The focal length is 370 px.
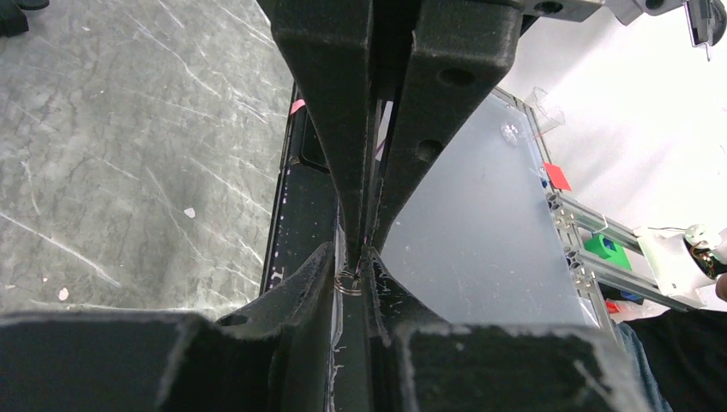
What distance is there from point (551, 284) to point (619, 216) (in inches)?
61.27

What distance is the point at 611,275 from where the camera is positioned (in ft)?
2.125

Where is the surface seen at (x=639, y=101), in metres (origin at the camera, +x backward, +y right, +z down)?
(-1.120, 0.846, -0.326)

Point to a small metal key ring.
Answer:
(349, 283)

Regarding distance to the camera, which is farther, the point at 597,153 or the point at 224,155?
the point at 597,153

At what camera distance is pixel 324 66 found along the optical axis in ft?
0.277

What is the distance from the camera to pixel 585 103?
1.104 metres

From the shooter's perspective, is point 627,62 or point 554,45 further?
point 627,62

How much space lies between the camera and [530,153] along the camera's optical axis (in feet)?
2.522

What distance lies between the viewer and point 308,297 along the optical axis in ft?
0.298

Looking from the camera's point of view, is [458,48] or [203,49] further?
[203,49]

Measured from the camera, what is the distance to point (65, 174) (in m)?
0.286

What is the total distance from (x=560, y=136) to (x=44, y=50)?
1.313m

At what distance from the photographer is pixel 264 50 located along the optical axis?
48.3 cm

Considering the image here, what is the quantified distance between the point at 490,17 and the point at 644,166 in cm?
174.2

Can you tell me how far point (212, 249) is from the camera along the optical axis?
319 millimetres

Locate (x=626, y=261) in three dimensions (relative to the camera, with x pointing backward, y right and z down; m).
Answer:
(-0.742, 0.534, 0.107)

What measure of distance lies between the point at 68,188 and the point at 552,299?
60.0 cm
